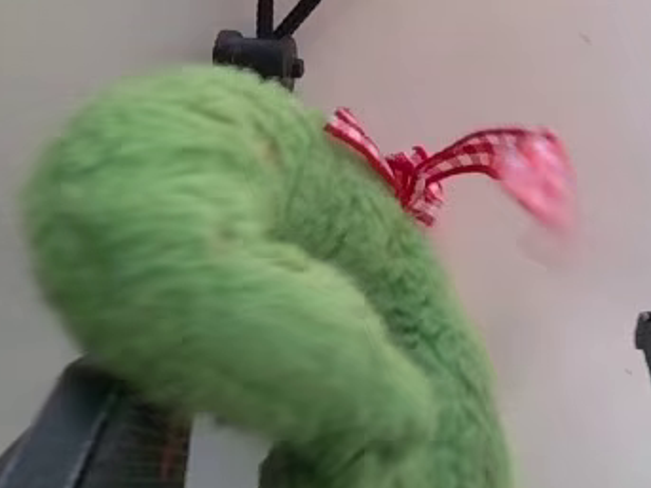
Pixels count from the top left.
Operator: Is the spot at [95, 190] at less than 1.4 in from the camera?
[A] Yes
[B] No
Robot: B
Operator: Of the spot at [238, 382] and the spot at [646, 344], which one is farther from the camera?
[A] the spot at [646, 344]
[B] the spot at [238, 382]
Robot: A
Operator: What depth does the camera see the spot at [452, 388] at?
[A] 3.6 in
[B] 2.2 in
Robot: A
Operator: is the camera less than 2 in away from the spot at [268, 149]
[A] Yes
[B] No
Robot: B
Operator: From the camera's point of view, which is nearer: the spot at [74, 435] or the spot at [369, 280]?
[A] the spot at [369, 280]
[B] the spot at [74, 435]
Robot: B
